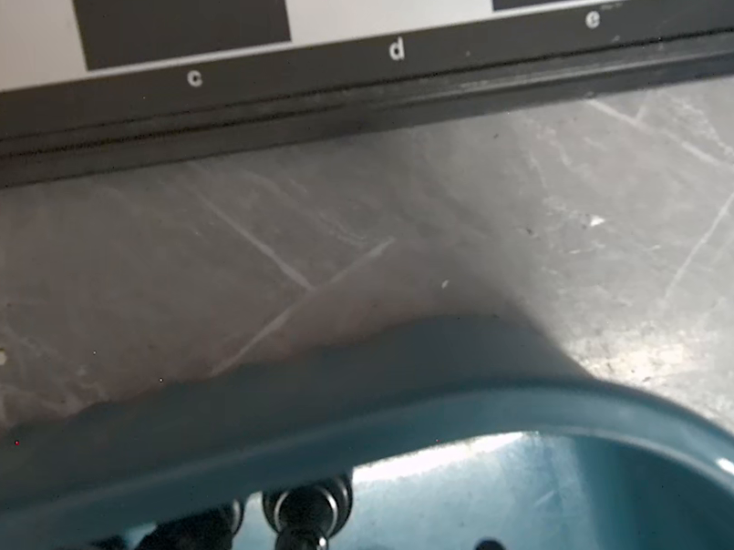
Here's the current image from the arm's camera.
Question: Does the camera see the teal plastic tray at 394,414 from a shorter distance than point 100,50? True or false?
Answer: True

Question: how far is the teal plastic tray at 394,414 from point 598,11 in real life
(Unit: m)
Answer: ~0.078 m

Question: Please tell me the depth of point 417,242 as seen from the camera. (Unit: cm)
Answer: ~13.5 cm

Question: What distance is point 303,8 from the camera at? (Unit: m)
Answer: ~0.104 m

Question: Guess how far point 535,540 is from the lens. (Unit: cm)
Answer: ~14.9 cm

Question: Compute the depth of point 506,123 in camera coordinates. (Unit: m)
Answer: ~0.129 m

